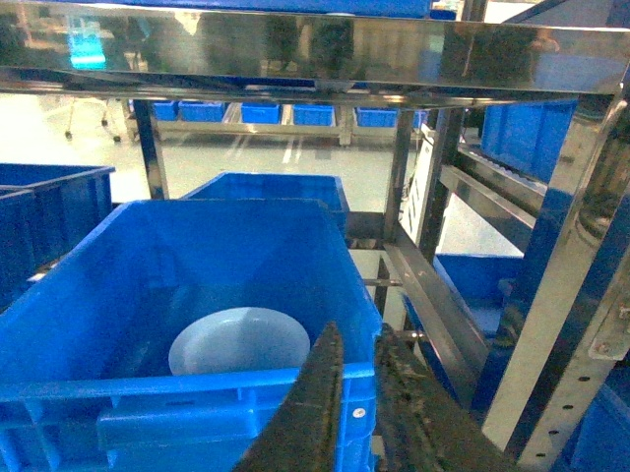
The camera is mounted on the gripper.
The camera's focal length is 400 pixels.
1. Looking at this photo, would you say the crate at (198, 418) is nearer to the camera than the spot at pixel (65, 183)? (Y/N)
Y.
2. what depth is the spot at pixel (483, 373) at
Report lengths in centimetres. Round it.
The camera is 46 centimetres from the spot at pixel (483, 373).
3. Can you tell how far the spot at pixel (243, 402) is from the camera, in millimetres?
It's about 280 millimetres away.
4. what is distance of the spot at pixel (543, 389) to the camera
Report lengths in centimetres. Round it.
Estimated at 44 centimetres.
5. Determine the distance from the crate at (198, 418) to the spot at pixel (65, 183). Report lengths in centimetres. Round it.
That's roughly 87 centimetres.
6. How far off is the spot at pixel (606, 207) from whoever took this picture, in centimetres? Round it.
That's 30 centimetres.
